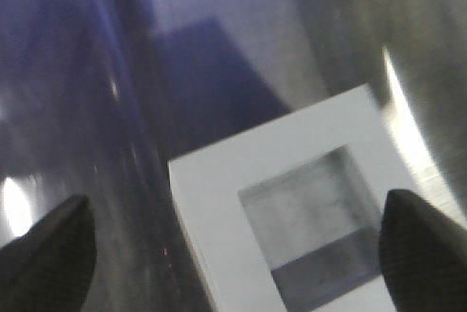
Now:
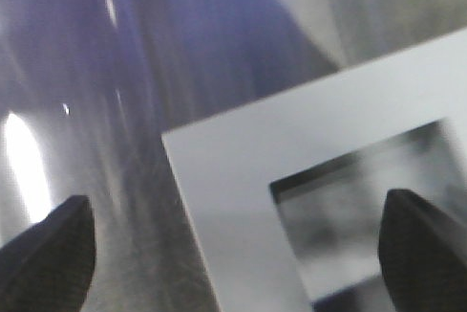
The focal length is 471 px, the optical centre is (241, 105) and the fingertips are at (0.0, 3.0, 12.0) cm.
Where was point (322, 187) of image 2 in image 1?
[274, 194]
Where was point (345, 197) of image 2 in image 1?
[291, 200]
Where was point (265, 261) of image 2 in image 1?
[239, 245]
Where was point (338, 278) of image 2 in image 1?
[288, 253]
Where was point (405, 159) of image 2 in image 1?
[328, 174]
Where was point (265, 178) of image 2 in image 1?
[235, 188]
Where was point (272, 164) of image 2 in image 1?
[240, 179]
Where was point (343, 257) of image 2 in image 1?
[290, 240]
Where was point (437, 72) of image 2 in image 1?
[342, 114]
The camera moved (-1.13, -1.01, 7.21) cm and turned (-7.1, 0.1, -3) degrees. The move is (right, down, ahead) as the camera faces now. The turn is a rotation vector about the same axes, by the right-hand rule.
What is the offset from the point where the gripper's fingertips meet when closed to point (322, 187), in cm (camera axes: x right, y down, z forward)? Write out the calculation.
Same point in image 1: (274, 194)
Lens distortion: small
Corrected for the turn = (274, 194) rotated by (7.1, -0.1, 3) degrees = (270, 136)
Parallax in x = 270 - 322 = -52 px
Pixels from centre = 270 - 241 = 29 px
Depth = (focal length * move right - pixels from centre * move ahead) / parallax = (471 * (-1.13) - 29 * 7.21) / (-52) = (-532.23 - 209.09) / (-52) = -741.32 / (-52) = 14.3 cm
Right of the camera = (x - centre x) * depth / focal length = (322 - 241) * 14.3 / 471 = 2.5 cm
Down from the camera = (y - centre y) * depth / focal length = (187 - 105) * 14.3 / 471 = 2.5 cm
Offset = (right, down, depth) - fingertips = (2.5, 2.5, 14.3) - (0.0, 3.0, 12.0) = (2.5, -0.5, 2.3) cm
Between the fingers? no
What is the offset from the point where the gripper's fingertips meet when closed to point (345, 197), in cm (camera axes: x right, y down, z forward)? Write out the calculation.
Same point in image 1: (291, 200)
Lens distortion: small
Corrected for the turn = (291, 200) rotated by (7.1, -0.1, 3) degrees = (286, 143)
Parallax in x = 286 - 345 = -59 px
Pixels from centre = 286 - 241 = 45 px
Depth = (focal length * move right - pixels from centre * move ahead) / parallax = (471 * (-1.13) - 45 * 7.21) / (-59) = (-532.23 - 324.45) / (-59) = -856.68 / (-59) = 14.5 cm
Right of the camera = (x - centre x) * depth / focal length = (345 - 241) * 14.5 / 471 = 3.2 cm
Down from the camera = (y - centre y) * depth / focal length = (197 - 105) * 14.5 / 471 = 2.8 cm
Offset = (right, down, depth) - fingertips = (3.2, 2.8, 14.5) - (0.0, 3.0, 12.0) = (3.2, -0.2, 2.5) cm
Between the fingers? no
